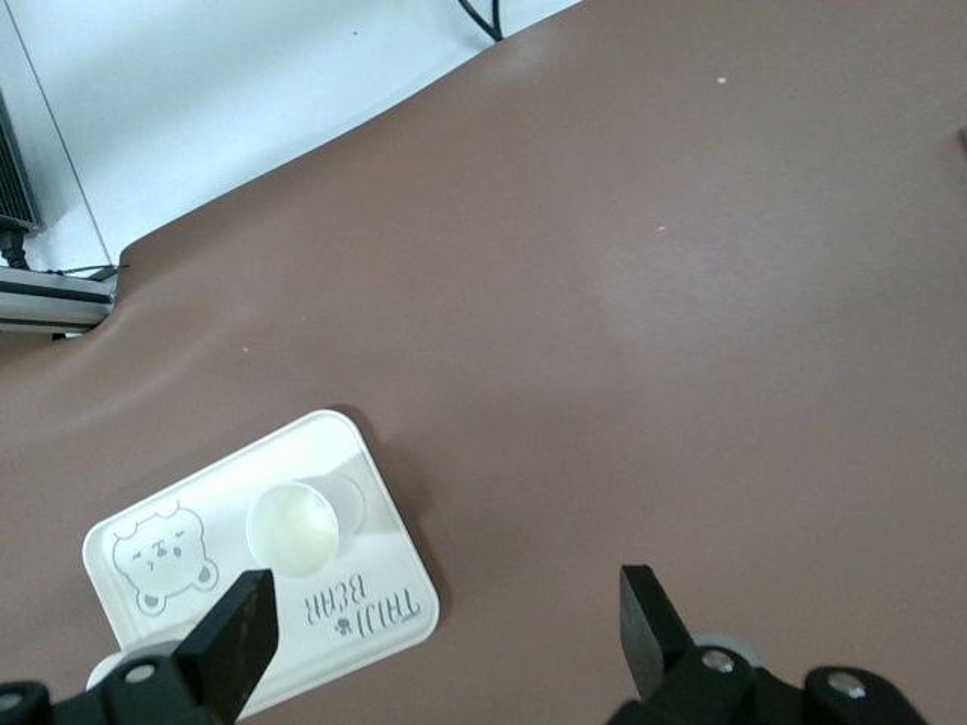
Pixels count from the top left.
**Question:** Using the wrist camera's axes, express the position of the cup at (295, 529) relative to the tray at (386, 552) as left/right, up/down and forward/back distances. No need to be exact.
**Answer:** left 76 mm, up 23 mm, back 12 mm

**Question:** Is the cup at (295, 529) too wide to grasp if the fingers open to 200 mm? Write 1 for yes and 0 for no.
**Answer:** 0

